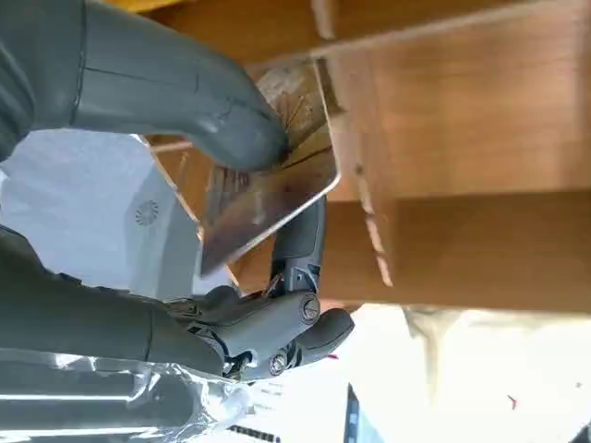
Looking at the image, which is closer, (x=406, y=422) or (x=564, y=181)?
(x=564, y=181)

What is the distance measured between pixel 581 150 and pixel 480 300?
0.083 m

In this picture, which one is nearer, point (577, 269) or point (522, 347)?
point (577, 269)

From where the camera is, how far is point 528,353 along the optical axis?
25.11 inches

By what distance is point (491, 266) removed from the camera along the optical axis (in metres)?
0.207

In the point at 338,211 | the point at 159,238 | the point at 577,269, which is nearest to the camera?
the point at 577,269

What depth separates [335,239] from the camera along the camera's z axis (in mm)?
251

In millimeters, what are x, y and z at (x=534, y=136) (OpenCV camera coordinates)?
(110, -40, 191)

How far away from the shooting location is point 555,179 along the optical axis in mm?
207

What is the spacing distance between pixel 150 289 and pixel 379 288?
109.4 cm

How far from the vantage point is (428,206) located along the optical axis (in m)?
0.235

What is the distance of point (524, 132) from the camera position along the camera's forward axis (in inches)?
7.53

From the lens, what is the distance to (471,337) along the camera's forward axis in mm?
637

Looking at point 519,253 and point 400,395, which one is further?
point 400,395

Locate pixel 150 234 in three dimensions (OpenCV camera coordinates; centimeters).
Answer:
(-47.6, 4.4, 127.6)

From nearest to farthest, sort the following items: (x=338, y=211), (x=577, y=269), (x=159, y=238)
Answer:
(x=577, y=269)
(x=338, y=211)
(x=159, y=238)

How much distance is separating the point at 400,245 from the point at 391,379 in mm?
491

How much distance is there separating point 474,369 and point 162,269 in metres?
0.911

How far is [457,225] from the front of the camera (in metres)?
0.224

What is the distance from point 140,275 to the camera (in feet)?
4.021

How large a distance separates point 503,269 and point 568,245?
30 mm

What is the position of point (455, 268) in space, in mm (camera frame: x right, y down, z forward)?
(83, 24, 214)

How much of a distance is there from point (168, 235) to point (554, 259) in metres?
1.190
